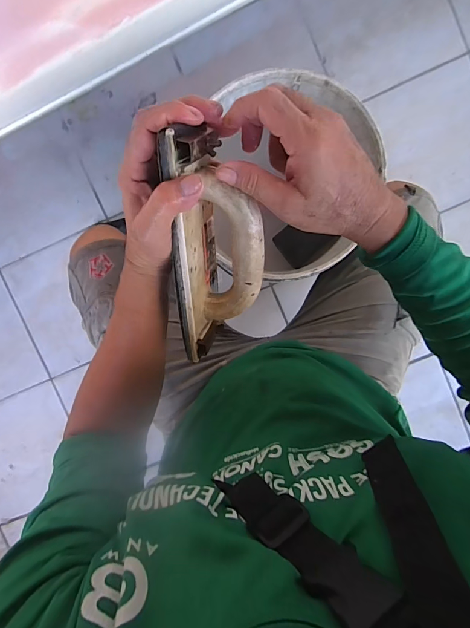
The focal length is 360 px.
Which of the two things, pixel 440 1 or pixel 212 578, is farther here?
pixel 440 1

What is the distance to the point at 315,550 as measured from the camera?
0.728ft

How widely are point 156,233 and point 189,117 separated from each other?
91 mm

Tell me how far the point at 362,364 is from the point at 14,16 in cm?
60.1

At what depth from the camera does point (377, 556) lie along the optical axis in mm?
210

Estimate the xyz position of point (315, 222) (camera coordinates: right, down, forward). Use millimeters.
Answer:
(65, -74, 287)

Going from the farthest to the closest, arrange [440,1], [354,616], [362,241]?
[440,1]
[362,241]
[354,616]

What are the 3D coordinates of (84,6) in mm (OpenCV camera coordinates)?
(-170, -348, 399)

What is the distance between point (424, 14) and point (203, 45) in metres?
0.49

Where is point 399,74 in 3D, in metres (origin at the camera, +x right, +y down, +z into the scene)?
(0.367, -0.537, 0.803)

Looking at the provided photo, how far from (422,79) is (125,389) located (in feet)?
2.98

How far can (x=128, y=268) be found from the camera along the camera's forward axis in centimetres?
34.6

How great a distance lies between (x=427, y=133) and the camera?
81.0 cm

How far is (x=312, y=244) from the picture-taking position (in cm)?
63.7

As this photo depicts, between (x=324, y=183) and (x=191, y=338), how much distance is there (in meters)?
0.19

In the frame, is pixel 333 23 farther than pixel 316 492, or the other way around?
pixel 333 23

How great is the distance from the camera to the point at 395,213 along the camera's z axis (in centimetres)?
29.0

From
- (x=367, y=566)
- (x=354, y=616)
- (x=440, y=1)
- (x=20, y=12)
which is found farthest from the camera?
(x=440, y=1)

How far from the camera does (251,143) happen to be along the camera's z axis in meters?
0.31

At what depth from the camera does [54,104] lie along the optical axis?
0.56 metres

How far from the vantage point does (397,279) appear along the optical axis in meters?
0.32

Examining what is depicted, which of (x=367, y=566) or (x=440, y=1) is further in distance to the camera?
(x=440, y=1)

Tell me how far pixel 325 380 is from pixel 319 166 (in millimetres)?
272
